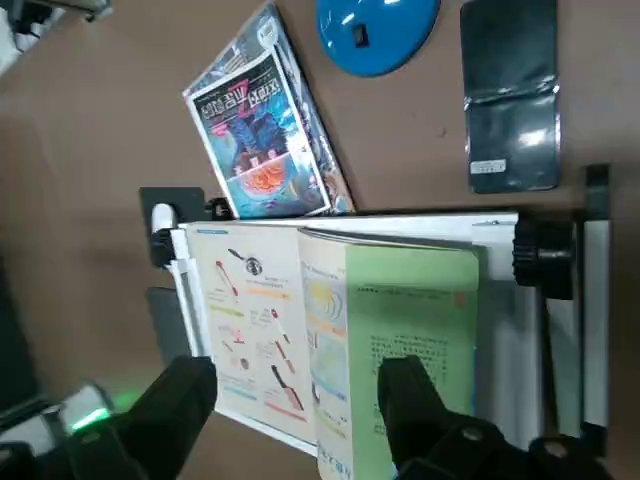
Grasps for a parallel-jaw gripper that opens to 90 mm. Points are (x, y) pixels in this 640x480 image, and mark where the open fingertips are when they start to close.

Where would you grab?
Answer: [[369, 18], [373, 62]]

